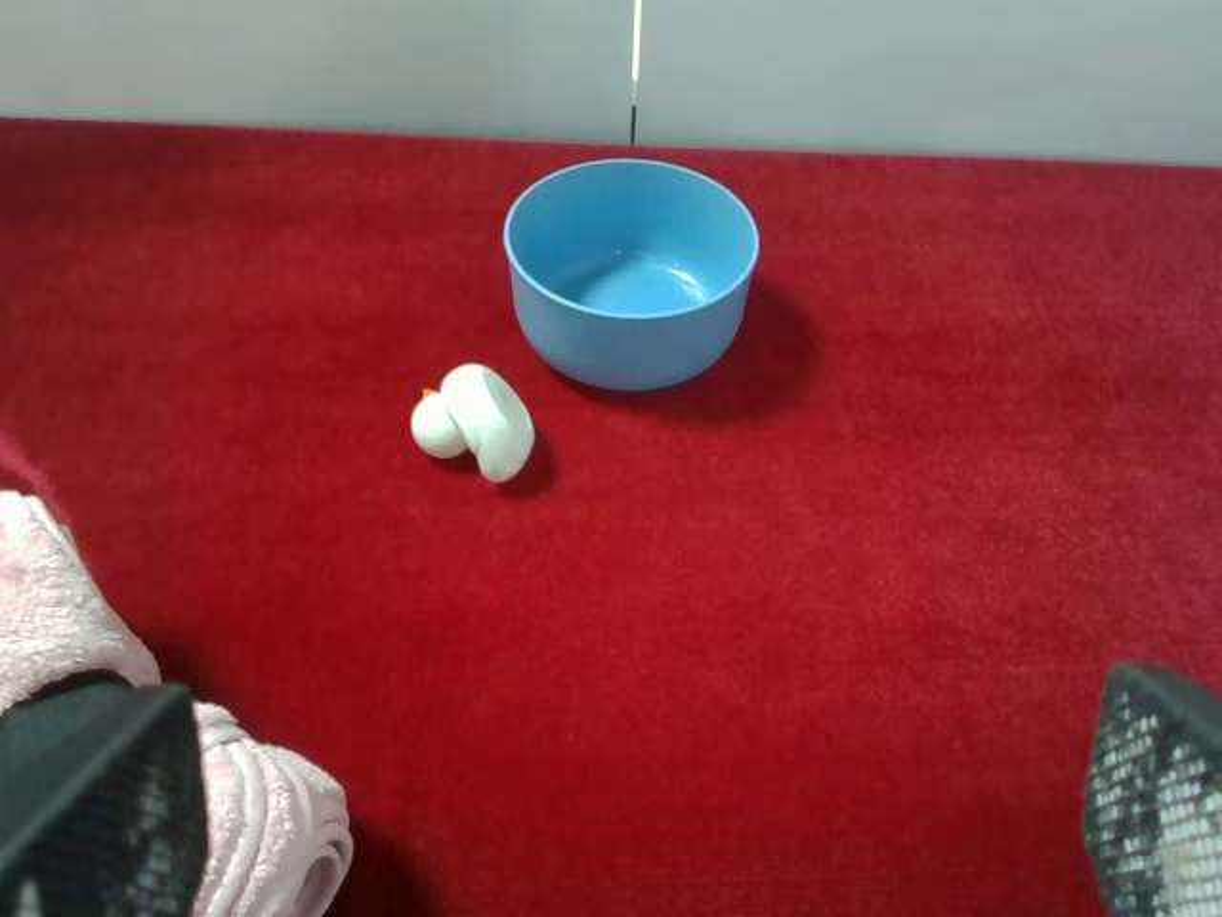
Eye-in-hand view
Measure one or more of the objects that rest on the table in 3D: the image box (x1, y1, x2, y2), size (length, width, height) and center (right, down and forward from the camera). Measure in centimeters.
- white toy duck: [411, 363, 535, 483]; [5.0, 3.3, 3.9]; [-5.6, -1.2, 48.6] cm

